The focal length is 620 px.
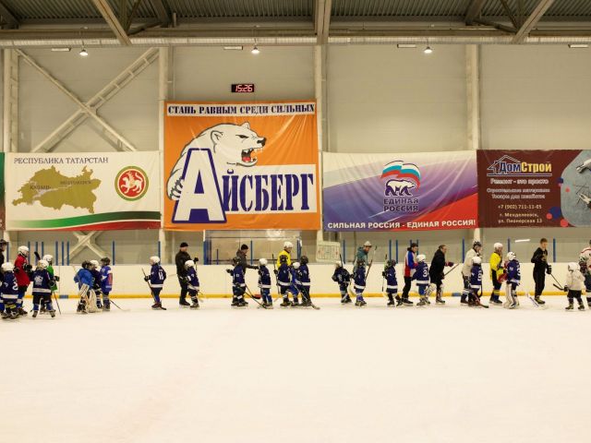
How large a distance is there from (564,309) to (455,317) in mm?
3137

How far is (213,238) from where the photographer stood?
20.9 meters

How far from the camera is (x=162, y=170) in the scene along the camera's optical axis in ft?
69.1

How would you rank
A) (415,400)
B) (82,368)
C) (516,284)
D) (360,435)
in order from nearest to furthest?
(360,435)
(415,400)
(82,368)
(516,284)

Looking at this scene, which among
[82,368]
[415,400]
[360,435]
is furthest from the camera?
[82,368]

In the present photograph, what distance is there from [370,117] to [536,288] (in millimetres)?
9779

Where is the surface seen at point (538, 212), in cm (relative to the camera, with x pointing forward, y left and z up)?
(2122, -832, 30)

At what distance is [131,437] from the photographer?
394 cm

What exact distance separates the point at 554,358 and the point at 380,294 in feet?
40.0

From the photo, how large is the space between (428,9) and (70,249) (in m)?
14.8

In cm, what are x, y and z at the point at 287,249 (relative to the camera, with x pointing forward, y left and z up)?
(1455, 19, -66)

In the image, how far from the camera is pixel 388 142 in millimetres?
22188

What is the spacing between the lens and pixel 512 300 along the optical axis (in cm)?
1366

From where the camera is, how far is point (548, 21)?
21.9 metres

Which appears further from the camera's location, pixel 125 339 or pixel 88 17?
pixel 88 17

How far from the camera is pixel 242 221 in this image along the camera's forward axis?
20.9m

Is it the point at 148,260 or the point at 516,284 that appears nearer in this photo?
the point at 516,284

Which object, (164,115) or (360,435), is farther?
(164,115)

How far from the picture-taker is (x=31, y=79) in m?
22.0

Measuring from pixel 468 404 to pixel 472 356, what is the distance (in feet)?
7.52

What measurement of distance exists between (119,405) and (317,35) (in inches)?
500

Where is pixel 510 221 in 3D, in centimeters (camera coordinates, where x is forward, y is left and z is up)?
(2118, -733, 2)

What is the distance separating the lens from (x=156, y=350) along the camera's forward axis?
7638 millimetres
